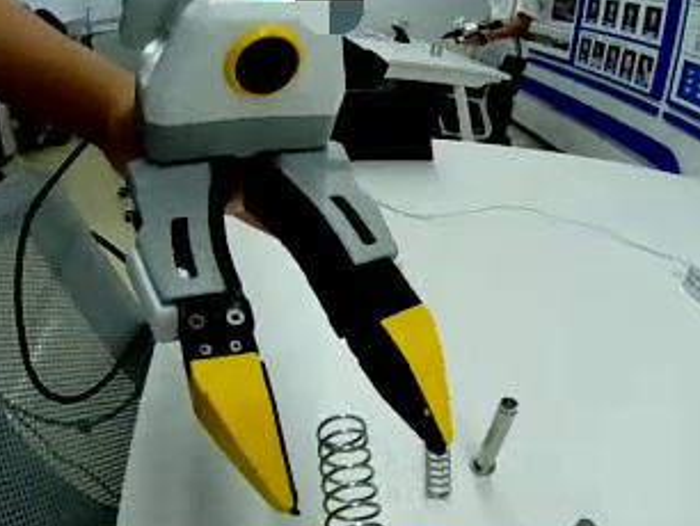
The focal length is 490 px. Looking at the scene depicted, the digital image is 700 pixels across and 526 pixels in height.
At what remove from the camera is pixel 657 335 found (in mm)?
408

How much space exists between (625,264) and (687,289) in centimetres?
8.8

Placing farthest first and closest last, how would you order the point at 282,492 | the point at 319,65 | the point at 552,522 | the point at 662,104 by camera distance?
the point at 662,104 > the point at 552,522 > the point at 319,65 > the point at 282,492

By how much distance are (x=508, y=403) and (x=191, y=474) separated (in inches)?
7.46

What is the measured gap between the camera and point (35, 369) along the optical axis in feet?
0.851

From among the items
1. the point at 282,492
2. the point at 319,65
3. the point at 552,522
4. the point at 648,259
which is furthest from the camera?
the point at 648,259

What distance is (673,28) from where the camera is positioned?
2191mm

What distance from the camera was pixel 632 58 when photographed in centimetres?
263.1

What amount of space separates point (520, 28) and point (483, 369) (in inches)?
101.73

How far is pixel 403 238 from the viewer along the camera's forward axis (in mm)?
530

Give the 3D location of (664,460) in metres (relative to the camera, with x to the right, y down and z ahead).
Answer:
(0.230, 0.139, 0.275)

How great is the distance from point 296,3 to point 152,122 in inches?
2.52

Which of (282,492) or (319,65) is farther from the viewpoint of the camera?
(319,65)

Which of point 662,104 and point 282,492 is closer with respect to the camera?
point 282,492

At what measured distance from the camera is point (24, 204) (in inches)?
10.40

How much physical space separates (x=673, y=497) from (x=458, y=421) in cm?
16.9

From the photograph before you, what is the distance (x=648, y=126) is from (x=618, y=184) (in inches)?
93.38

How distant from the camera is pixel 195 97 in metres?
0.152

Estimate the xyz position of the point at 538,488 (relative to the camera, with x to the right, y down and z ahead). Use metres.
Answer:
(0.118, 0.138, 0.259)

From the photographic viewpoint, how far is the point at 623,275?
50.6 cm

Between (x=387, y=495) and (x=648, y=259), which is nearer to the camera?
(x=387, y=495)

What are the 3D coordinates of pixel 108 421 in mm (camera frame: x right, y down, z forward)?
(-178, 112, 306)

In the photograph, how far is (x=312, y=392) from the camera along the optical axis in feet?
1.057
